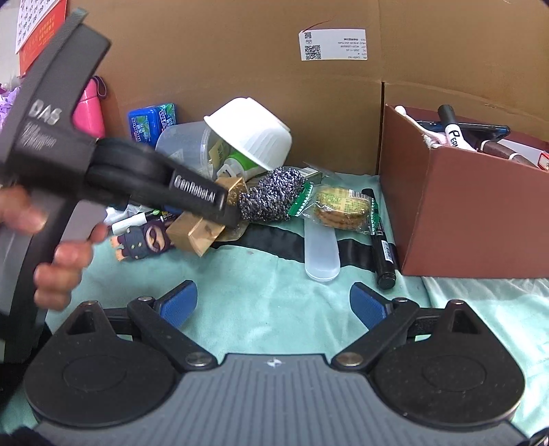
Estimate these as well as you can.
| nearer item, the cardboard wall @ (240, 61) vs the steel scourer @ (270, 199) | the steel scourer |
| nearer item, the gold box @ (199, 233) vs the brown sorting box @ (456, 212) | the brown sorting box |
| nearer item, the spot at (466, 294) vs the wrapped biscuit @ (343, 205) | the spot at (466, 294) |
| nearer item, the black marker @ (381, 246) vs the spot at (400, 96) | the black marker @ (381, 246) |
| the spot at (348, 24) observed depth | 22 cm |
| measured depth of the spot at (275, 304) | 17 cm |
